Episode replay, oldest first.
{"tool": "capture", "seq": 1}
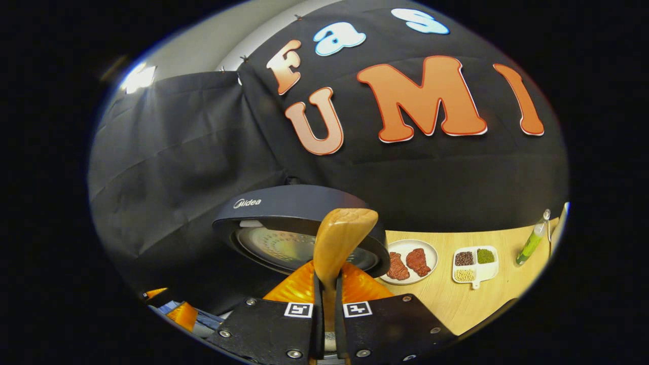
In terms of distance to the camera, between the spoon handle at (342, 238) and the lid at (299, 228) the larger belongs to the lid.
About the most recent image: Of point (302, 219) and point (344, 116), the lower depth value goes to point (302, 219).
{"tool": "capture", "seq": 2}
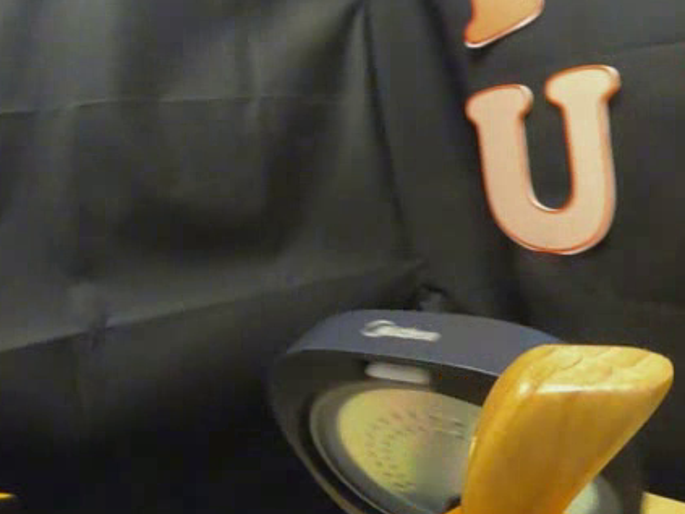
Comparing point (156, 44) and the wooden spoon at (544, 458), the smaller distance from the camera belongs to the wooden spoon at (544, 458).
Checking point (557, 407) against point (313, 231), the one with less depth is point (557, 407).
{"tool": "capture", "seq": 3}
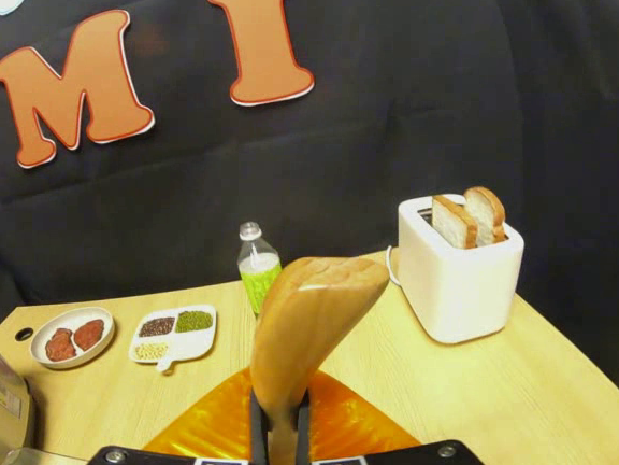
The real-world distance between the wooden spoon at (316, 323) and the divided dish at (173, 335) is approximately 21.1 inches.
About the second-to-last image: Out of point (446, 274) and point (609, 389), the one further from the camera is point (446, 274).
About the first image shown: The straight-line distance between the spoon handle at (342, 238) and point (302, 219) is 1.3 inches.
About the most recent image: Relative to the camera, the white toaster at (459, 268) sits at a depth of 14.4 inches.
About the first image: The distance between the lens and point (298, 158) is 32.3 inches.
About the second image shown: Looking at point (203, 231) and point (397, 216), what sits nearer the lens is point (203, 231).
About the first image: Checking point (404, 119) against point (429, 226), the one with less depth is point (404, 119).
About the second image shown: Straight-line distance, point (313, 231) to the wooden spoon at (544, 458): 36.7 inches.
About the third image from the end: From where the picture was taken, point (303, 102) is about 24.1 inches away.
